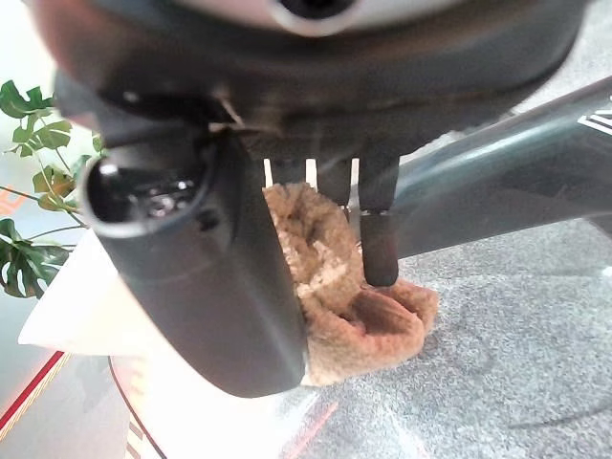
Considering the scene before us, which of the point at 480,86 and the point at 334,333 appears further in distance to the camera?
the point at 334,333

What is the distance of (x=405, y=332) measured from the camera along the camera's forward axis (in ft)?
0.334

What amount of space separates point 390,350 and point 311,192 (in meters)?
0.060

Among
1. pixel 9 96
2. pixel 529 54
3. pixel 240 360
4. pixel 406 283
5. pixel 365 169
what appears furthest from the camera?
pixel 9 96

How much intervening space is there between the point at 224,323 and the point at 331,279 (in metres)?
0.036

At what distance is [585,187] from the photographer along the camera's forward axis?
0.150m

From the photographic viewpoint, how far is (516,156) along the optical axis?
162 mm

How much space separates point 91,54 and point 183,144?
0.056 feet

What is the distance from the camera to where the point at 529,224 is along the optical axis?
0.168 m

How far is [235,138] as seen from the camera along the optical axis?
5.9 cm

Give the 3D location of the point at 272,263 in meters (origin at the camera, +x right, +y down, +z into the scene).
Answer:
(-0.008, 0.006, 0.068)

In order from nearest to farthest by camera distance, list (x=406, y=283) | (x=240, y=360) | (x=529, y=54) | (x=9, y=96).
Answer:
(x=529, y=54), (x=240, y=360), (x=406, y=283), (x=9, y=96)

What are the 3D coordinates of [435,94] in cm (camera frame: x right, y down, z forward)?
(2.3, -2.6, 5.1)

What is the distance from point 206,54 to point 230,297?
0.146 feet

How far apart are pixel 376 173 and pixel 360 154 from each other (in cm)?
3.3

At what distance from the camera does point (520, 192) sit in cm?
16.5

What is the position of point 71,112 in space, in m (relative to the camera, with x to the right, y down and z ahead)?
(-0.042, -0.022, 0.051)

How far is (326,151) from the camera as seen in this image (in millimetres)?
68

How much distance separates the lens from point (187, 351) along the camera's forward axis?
0.229 ft

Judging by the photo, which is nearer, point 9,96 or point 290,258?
point 290,258

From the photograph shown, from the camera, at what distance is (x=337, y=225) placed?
9.5 cm

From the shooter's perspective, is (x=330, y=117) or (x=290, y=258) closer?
(x=330, y=117)
